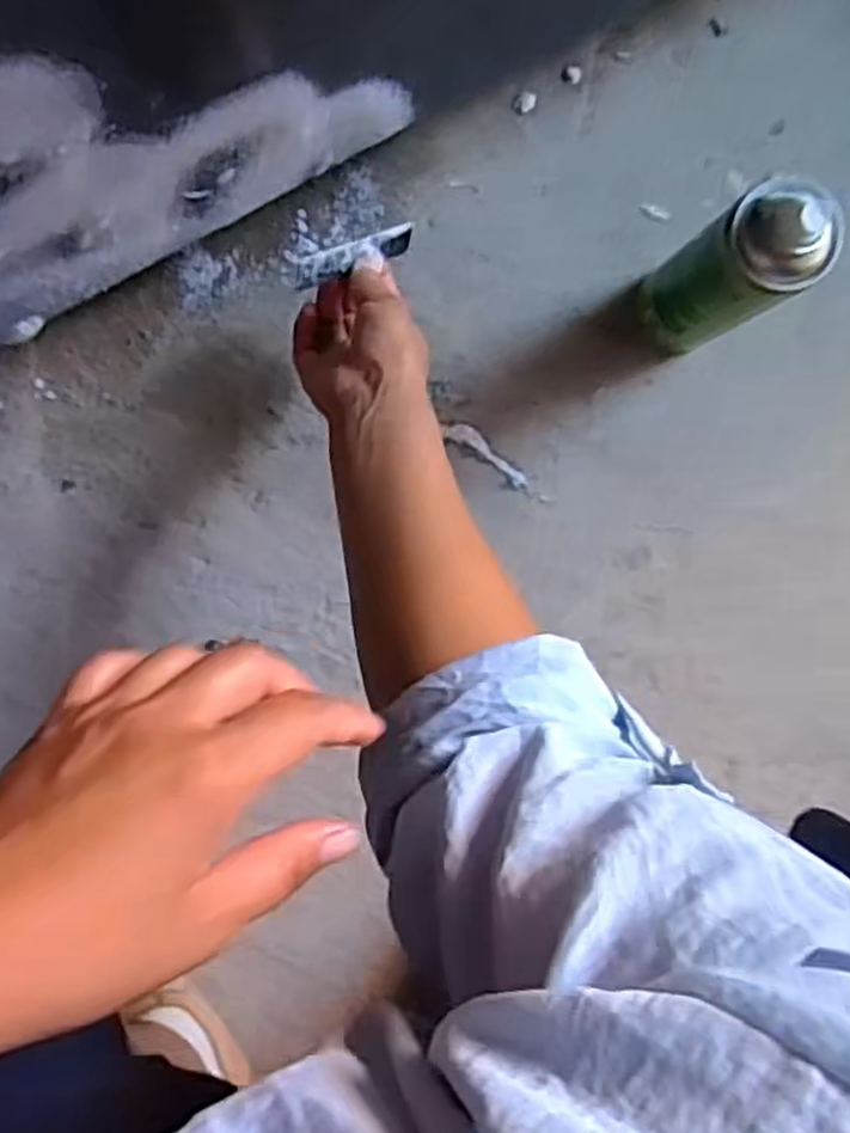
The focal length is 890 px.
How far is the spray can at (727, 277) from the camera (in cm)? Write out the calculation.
Edge pixels: (654, 343), (830, 196)
True span: about 14.7 cm
Span in pixels = sqrt((830 - 654)^2 + (343 - 196)^2) = 229 px
Distance = focal length * true span / span in pixels = 890 * 14.7 / 229 = 57.1 cm
